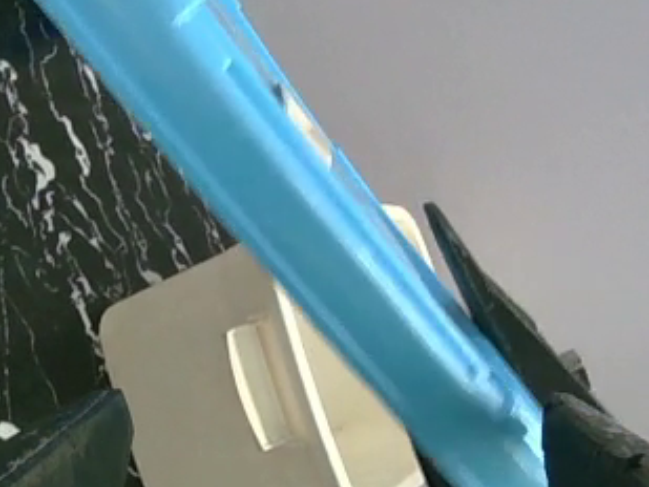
When the point at (166,257) and the point at (215,137) are compared by distance to the camera, the closer is the point at (215,137).
When the point at (295,395) and the point at (467,45) are compared by distance to the camera, the closer is the point at (295,395).
When the point at (250,326) and the point at (553,70) are compared by distance to the camera, the closer is the point at (250,326).
From the point at (166,257) to the point at (467,45) it is 37.0 cm.
